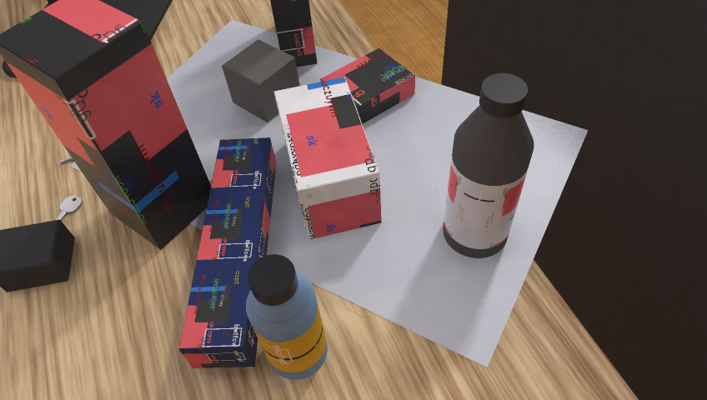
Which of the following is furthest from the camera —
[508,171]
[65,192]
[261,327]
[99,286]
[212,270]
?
[65,192]

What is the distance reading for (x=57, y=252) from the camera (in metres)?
0.481

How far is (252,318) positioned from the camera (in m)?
0.365

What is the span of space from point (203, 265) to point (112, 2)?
48.3 cm

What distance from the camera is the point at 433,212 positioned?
0.515m

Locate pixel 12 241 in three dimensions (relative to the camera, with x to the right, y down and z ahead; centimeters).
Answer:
(-29.8, 3.6, 48.3)

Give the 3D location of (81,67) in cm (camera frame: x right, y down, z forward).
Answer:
(-17.7, -8.6, 35.9)

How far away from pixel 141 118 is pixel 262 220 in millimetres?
130

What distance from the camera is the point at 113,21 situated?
0.382m

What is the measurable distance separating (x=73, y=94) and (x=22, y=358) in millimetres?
234

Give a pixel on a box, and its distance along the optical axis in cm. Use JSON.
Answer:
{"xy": [329, 157], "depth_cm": 46.7}

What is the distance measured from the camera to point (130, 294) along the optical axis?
0.482m

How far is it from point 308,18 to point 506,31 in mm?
507

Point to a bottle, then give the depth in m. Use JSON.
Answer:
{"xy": [488, 169], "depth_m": 0.391}

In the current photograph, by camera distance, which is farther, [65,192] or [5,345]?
[65,192]

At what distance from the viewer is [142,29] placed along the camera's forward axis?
1.260 feet

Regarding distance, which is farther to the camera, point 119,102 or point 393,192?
point 393,192

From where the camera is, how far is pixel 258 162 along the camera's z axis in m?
0.515

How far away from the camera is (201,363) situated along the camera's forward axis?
1.406 feet
